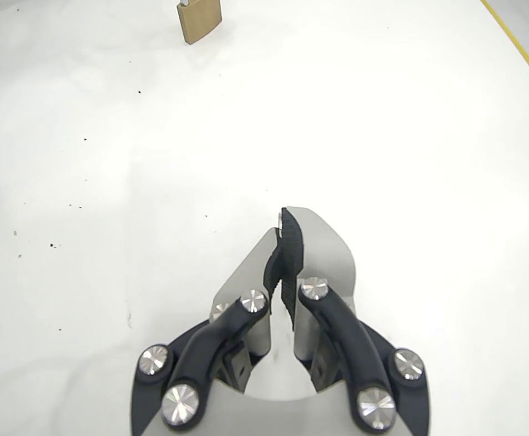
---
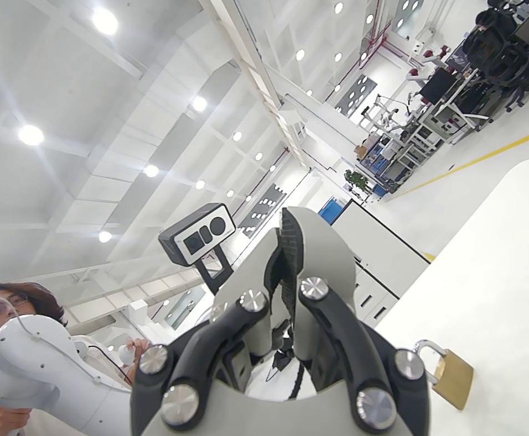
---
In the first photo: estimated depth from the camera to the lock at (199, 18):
234 millimeters
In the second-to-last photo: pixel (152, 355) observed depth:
73 millimeters
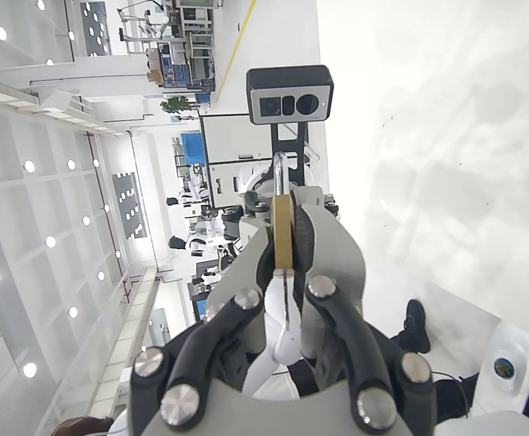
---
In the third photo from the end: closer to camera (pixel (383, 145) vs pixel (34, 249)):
pixel (34, 249)
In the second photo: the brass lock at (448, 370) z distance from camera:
243 millimeters
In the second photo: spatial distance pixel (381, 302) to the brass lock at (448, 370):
1968 millimeters
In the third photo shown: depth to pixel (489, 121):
273 millimeters
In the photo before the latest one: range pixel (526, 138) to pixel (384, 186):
3290 millimeters
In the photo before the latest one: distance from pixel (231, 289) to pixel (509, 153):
3303 millimeters
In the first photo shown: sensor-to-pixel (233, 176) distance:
197 millimeters
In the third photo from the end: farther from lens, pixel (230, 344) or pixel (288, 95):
pixel (288, 95)
